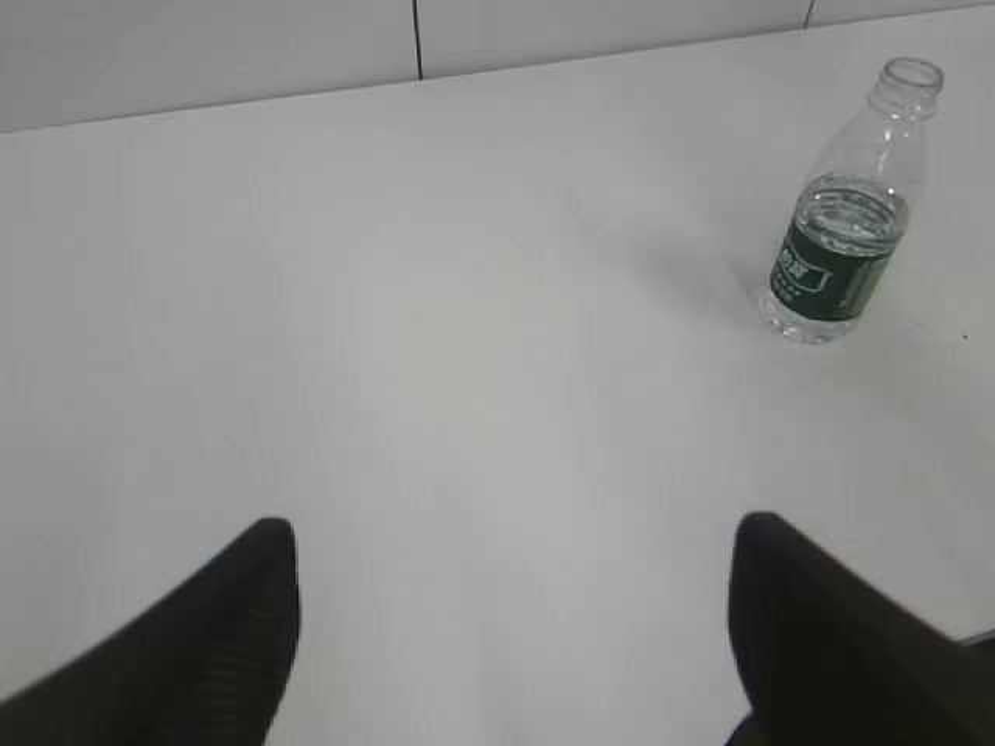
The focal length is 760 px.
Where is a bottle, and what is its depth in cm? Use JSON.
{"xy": [865, 179], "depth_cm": 41.7}
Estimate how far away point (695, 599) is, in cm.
37.5
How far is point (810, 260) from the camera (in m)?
0.45
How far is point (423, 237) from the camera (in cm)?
56.6
